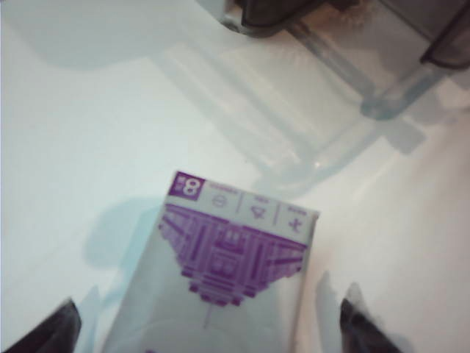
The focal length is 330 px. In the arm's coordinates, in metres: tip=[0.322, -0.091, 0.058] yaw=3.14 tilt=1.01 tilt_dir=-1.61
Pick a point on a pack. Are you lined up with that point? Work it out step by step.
Pack: pixel (220, 279)
Going straight down, the gripper lands at: (208, 312)
Error right in the picture ≈ 0.003 m
Error up in the picture ≈ 0.010 m
Picture right, in the arm's axes = (cos(yaw), sin(yaw)) = (cos(3.14), sin(3.14)) = (-1.000, 0.002)
Picture up, in the arm's axes = (-sin(yaw), cos(yaw)) = (-0.002, -1.000)
Move = error right · picture right + error up · picture up = 0.003 · (-1.000, 0.002) + 0.010 · (-0.002, -1.000) = (-0.003, -0.010) m
New position = tip + move = (0.322, -0.091) + (-0.003, -0.010) = (0.319, -0.101) m
Length of the move = √((-0.003)² + (-0.010)²) = 0.010 m
Lined up (within 0.02 m)? 0.010 < 0.02, so yes
